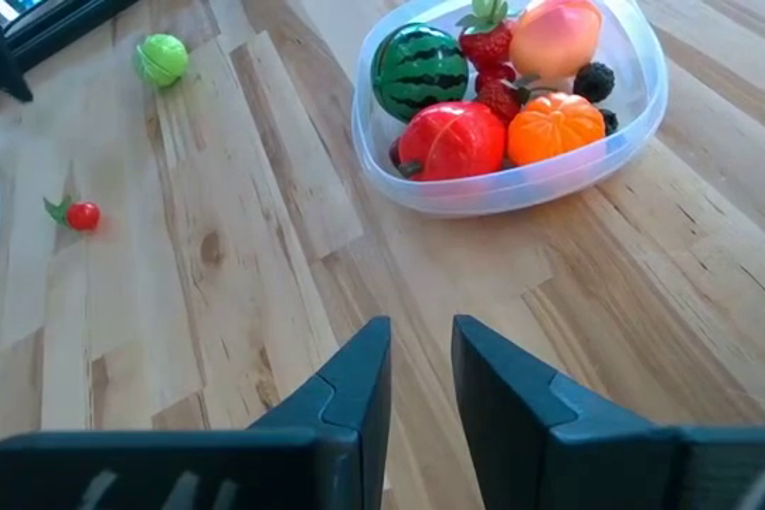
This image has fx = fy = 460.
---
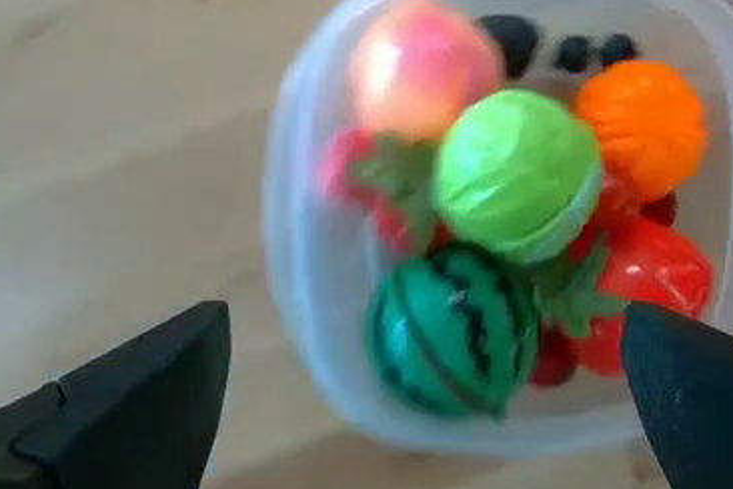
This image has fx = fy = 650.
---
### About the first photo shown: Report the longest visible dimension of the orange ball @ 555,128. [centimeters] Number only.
5.3

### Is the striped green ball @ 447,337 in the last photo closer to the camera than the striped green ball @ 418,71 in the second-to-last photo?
Yes

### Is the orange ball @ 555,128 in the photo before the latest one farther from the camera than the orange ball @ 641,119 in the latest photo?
Yes

